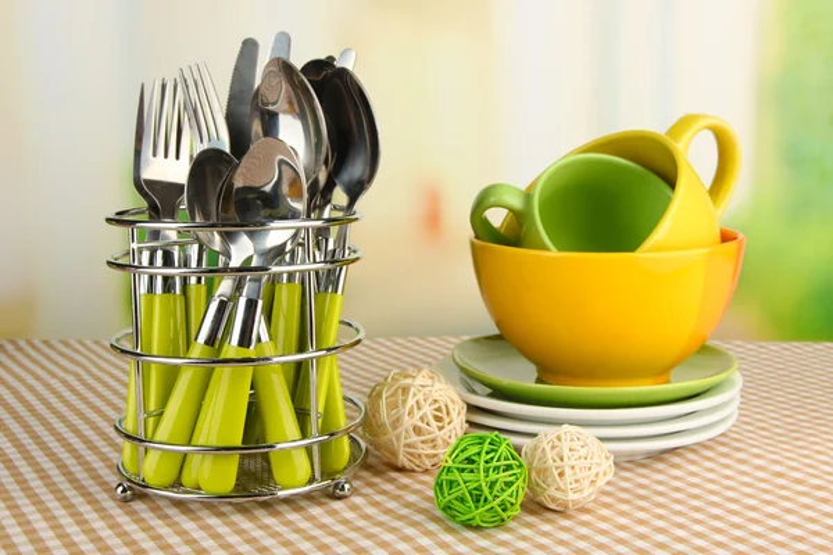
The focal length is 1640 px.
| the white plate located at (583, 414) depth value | 82 cm. |
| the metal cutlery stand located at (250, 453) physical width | 12 cm. |
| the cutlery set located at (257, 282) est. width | 11 cm. |
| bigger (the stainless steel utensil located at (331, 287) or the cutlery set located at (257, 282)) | The cutlery set. |
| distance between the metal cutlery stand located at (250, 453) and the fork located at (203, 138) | 15 cm. |
